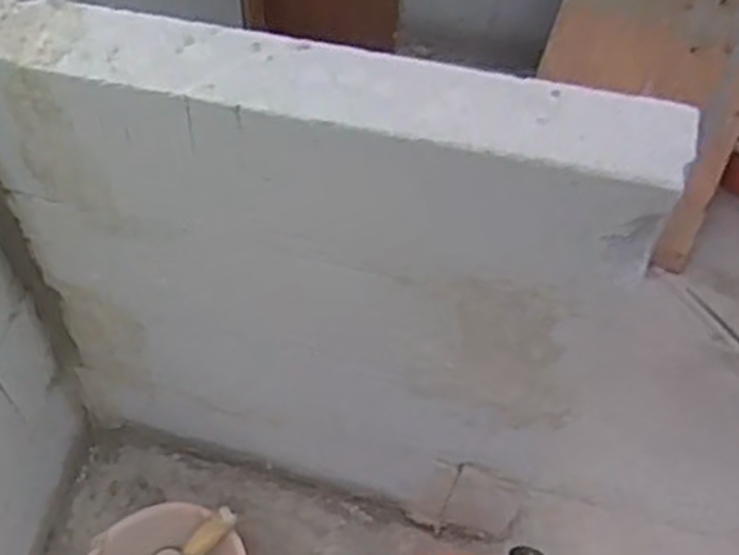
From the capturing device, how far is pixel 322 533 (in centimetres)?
140.9

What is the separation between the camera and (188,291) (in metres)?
1.11

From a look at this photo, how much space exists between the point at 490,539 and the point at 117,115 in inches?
35.40

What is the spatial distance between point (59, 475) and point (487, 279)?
0.80 metres

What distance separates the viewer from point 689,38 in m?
1.88

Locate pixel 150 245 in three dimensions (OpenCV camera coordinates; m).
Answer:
(-0.268, -0.038, 1.048)

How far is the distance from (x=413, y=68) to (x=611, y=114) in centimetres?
17.8

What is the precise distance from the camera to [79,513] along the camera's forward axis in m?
1.41

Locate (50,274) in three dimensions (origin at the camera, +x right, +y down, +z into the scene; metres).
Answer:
(-0.424, -0.004, 1.123)

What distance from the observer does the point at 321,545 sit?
1.40 metres

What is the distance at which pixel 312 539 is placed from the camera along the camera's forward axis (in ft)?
4.61

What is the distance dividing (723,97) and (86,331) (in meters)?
1.29

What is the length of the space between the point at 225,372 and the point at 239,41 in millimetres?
540

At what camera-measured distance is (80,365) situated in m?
1.31

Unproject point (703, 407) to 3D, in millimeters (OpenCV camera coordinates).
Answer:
(571, 232, 1589)

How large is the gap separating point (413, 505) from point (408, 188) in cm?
69.0

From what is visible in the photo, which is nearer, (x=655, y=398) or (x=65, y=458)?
(x=65, y=458)

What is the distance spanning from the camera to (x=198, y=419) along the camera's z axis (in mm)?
1362

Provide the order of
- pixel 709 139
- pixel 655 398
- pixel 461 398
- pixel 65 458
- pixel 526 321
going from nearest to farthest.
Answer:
pixel 526 321 < pixel 461 398 < pixel 65 458 < pixel 655 398 < pixel 709 139

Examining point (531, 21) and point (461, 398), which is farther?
point (531, 21)

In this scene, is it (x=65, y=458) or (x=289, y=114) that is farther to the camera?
(x=65, y=458)

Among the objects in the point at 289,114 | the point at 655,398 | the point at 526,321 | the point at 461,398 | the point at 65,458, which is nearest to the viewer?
the point at 289,114

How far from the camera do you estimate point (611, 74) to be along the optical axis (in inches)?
76.35
